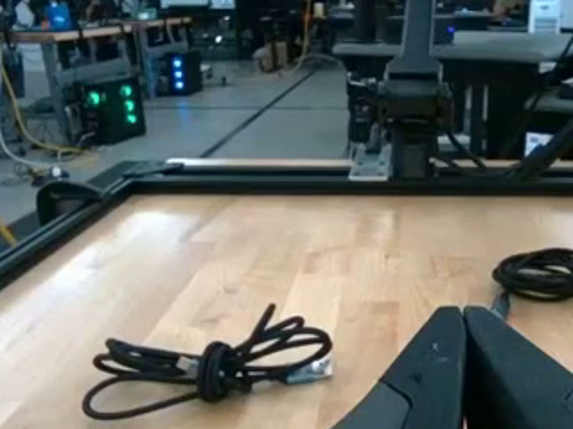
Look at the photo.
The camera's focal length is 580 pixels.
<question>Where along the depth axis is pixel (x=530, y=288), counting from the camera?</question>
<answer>46.5 cm</answer>
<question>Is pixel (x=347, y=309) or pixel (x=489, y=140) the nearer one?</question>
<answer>pixel (x=347, y=309)</answer>
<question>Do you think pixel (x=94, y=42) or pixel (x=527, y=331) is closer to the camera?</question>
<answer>pixel (x=527, y=331)</answer>
